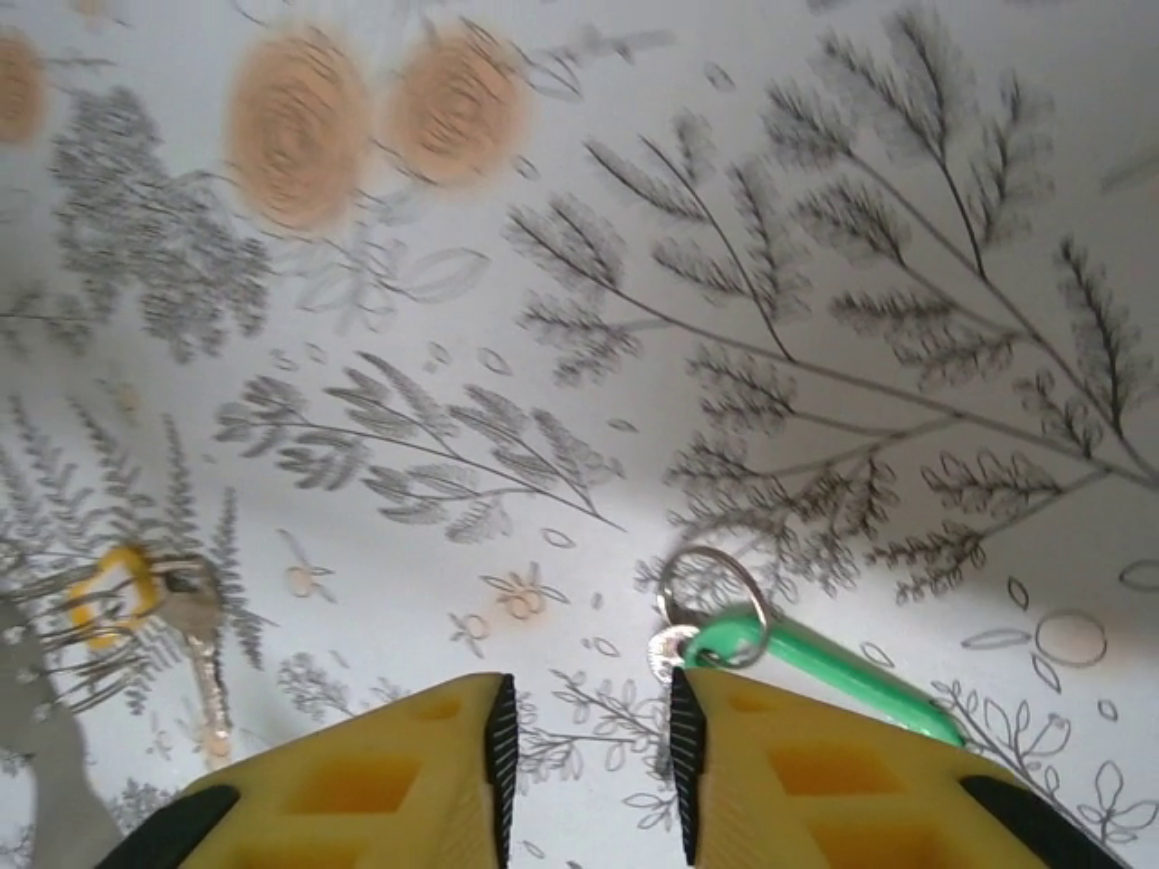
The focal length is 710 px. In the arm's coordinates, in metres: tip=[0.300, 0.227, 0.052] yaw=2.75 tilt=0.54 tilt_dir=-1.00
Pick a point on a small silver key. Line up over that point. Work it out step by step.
Small silver key: pixel (665, 647)
Going straight down, the gripper lands at: (690, 597)
Offset right in the picture: about -0.004 m
Offset up in the picture: about -0.011 m
Picture right, in the arm's axes = (cos(yaw), sin(yaw)) = (cos(2.75), sin(2.75)) = (-0.924, 0.382)
Picture up, in the arm's axes = (-sin(yaw), cos(yaw)) = (-0.382, -0.924)
Move = offset right * picture right + offset up * picture up = -0.004 * (-0.924, 0.382) + (-0.011) * (-0.382, -0.924) = (0.008, 0.009) m
Target = tip + move = (0.300, 0.227) + (0.008, 0.009) = (0.308, 0.236) m
Distance to move = sqrt(0.008^2 + 0.009^2) = 0.012 m
Lined up already (within 0.02 m)? 0.012 < 0.02, so yes
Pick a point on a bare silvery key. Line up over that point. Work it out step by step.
Bare silvery key: pixel (191, 607)
Going straight down, the gripper lands at: (690, 597)
Offset right in the picture: about -0.141 m
Offset up in the picture: about -0.025 m
Picture right, in the arm's axes = (cos(yaw), sin(yaw)) = (cos(2.75), sin(2.75)) = (-0.924, 0.382)
Picture up, in the arm's axes = (-sin(yaw), cos(yaw)) = (-0.382, -0.924)
Move = offset right * picture right + offset up * picture up = -0.141 * (-0.924, 0.382) + (-0.025) * (-0.382, -0.924) = (0.140, -0.031) m
Target = tip + move = (0.300, 0.227) + (0.140, -0.031) = (0.440, 0.196) m
Distance to move = sqrt(0.140^2 + (-0.031)^2) = 0.143 m
Lined up already (within 0.02 m)? 0.143 >= 0.02, so no
